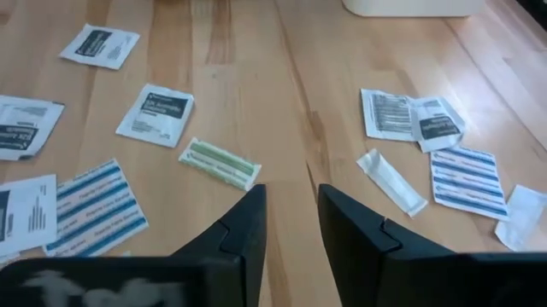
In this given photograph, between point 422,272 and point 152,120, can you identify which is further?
point 152,120

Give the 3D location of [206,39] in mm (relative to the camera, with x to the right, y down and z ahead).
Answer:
(-68, -117, 287)

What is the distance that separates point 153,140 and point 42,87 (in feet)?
0.373

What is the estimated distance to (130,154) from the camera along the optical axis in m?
0.213

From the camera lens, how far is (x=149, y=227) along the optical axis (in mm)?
188

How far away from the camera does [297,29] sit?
30.9 cm

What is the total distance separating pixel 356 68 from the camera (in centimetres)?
28.7

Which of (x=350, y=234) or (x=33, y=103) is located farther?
(x=33, y=103)

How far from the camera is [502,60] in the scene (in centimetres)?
31.9

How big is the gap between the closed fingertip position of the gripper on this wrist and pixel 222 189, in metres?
0.109

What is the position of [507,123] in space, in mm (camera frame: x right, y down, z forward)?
(229, -29, 269)

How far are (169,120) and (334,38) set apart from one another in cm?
19.9

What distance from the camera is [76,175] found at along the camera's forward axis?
0.201m

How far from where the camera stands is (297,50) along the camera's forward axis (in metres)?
0.291

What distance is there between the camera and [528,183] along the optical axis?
236mm

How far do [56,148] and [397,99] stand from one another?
29.3 cm

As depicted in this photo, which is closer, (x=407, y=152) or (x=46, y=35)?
(x=407, y=152)

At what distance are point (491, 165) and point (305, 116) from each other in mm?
169

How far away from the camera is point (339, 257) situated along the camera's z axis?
0.275 ft

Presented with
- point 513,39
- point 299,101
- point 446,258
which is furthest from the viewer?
point 513,39

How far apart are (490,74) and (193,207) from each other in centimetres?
33.8

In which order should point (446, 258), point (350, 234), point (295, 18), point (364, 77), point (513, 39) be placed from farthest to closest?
point (513, 39) > point (295, 18) > point (364, 77) > point (350, 234) > point (446, 258)

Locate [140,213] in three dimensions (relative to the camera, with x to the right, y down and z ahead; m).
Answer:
(-0.091, 0.042, 0.192)

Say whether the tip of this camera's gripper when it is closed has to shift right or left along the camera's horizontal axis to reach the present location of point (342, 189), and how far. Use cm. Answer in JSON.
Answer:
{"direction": "right", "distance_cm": 4.4}

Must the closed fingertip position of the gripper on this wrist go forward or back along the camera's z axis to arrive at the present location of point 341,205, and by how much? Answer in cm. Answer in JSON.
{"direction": "back", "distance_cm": 2.4}

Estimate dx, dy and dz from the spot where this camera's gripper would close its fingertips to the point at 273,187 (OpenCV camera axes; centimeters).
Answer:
(-1.0, 0.8, 10.3)

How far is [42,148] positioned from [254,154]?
160mm
